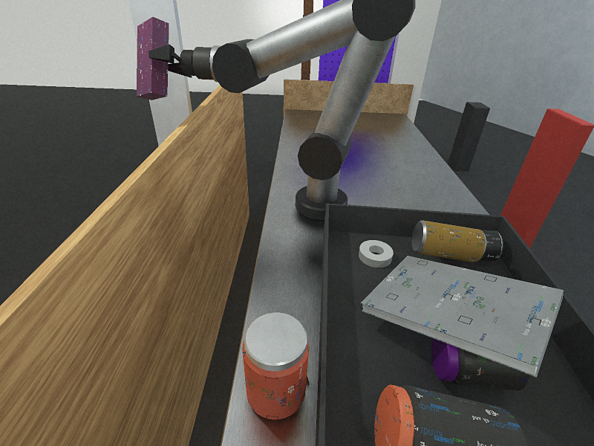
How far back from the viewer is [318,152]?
30.04 inches

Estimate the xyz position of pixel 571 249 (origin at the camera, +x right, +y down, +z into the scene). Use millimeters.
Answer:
(1528, 147, 1870)

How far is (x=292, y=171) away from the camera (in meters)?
1.086

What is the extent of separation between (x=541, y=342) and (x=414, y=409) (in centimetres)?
19.4

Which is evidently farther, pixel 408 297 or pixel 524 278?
pixel 524 278

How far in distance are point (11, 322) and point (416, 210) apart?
71.6cm

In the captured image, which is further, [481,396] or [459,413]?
[481,396]

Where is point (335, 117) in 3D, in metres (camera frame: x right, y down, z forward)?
(0.083, -0.228, 0.728)

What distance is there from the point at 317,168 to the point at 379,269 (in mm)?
271

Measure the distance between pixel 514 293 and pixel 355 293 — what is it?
0.842ft

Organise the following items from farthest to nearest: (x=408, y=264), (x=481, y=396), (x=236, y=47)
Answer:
(x=236, y=47)
(x=408, y=264)
(x=481, y=396)

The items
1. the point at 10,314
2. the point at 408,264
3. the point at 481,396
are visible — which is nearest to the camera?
the point at 10,314

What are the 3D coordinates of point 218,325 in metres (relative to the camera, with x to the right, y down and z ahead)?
(-0.312, 0.407, 1.339)

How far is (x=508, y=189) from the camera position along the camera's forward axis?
8.024 feet

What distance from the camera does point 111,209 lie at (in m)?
0.541

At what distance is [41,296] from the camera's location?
1.310 feet

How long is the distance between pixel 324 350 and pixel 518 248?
488 millimetres

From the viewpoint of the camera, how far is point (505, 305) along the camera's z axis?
0.486 m

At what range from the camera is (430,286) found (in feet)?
1.830

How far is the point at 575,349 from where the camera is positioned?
0.519 metres

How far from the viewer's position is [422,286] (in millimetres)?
562

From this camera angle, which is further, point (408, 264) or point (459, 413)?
point (408, 264)

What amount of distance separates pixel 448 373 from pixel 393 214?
1.258ft
